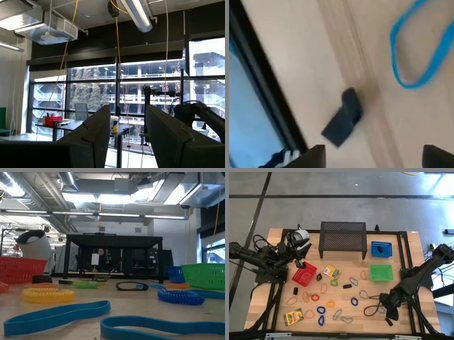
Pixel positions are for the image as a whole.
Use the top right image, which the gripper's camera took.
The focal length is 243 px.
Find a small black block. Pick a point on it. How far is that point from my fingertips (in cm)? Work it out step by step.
Where the fingertips would meet: pixel (377, 156), depth ≈ 10.9 cm
Small black block: pixel (343, 119), depth ≈ 19.6 cm
Ahead = object depth - fingertip depth = 19.6 - 10.9 = 8.7 cm
Right of the fingertips ≈ -2.0 cm
Down from the fingertips ≈ -1.5 cm
Distance = sqrt(ahead^2 + right^2 + down^2) = sqrt(8.7^2 + (-2.0)^2 + (-1.5)^2) = 9.1 cm
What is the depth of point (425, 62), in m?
0.157
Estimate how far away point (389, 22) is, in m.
0.155
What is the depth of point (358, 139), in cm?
20.9
